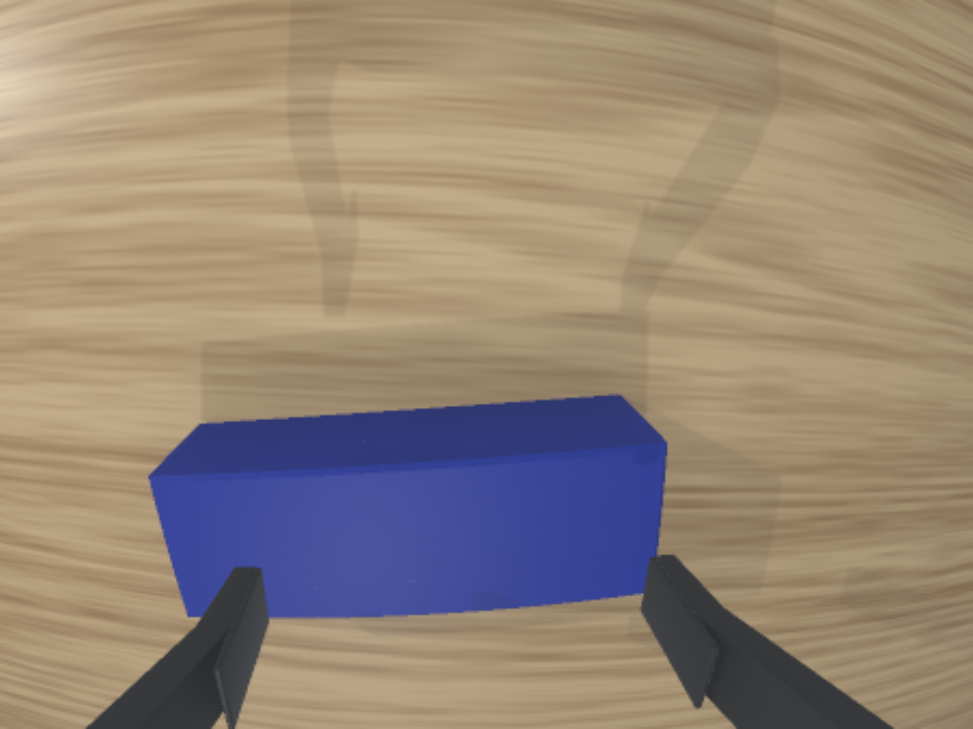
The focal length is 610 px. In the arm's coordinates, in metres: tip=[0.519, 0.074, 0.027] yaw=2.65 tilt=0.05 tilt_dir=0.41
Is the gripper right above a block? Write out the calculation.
Block: at (418, 508)
Where the gripper would land: (453, 516)
Gap right in the image ≈ -0.009 m
Gap up in the image ≈ 0.002 m
Image right, in the arm's axes = (cos(yaw), sin(yaw)) = (cos(2.65), sin(2.65)) = (-0.882, 0.472)
Image up, in the arm's axes = (-sin(yaw), cos(yaw)) = (-0.472, -0.882)
Move = gap right * image right + gap up * image up = -0.009 * (-0.882, 0.472) + 0.002 * (-0.472, -0.882) = (0.007, -0.006) m
Goal = tip + move = (0.519, 0.074) + (0.007, -0.006) = (0.526, 0.068) m
Length of the move = sqrt(0.007^2 + (-0.006)^2) = 0.009 m
Lined up (within 0.02 m)? 0.009 < 0.02, so yes
